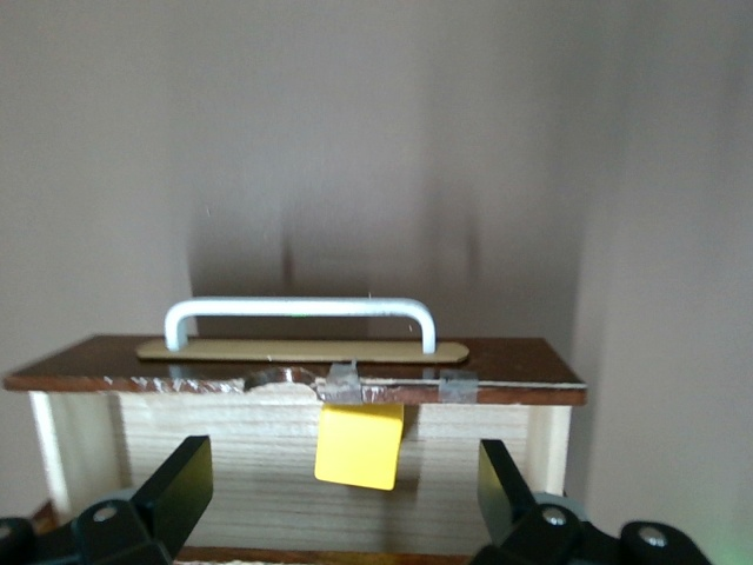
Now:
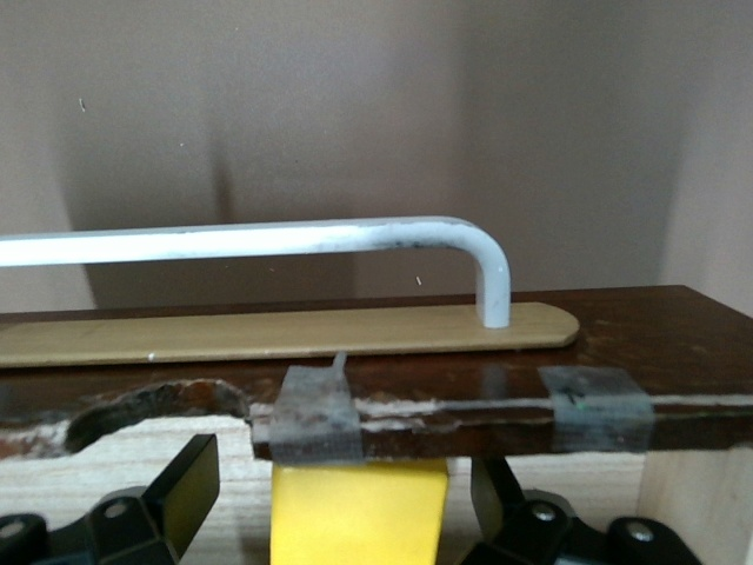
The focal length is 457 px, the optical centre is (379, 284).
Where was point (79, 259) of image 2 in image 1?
[242, 312]
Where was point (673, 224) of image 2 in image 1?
[578, 299]
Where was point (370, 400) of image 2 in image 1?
[366, 378]
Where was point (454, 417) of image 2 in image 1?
[398, 385]
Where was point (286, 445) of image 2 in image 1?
[330, 393]
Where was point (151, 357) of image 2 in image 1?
[269, 357]
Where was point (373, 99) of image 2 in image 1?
[384, 215]
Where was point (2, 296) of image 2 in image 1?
[140, 324]
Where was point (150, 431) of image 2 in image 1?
[248, 404]
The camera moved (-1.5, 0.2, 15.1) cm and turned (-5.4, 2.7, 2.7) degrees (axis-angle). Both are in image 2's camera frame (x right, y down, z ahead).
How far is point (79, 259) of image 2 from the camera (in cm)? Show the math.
In image 1: (242, 312)
Lens distortion: small
Without the rotation = (242, 312) rotated by (5.4, -2.7, -2.7) degrees = (219, 276)
Disparity in x = 219 - 79 = 140 px
Pixels from centre = 219 - 379 = -160 px
Depth = (focal length * move right - pixels from centre * move ahead) / disparity = (457 * (-1.5) - (-160) * 15.1) / 140 = (-685.5 - (-2416)) / 140 = 1730.5 / 140 = 12.4 cm
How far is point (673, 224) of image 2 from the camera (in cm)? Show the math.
In image 1: (578, 299)
Lens distortion: small
Without the rotation = (578, 299) rotated by (5.4, -2.7, -2.7) degrees = (553, 247)
Disparity in x = 553 - 673 = -120 px
Pixels from centre = 553 - 379 = 174 px
Depth = (focal length * move right - pixels from centre * move ahead) / disparity = (457 * (-1.5) - 174 * 15.1) / (-120) = (-685.5 - 2627.4) / (-120) = -3312.9 / (-120) = 27.6 cm
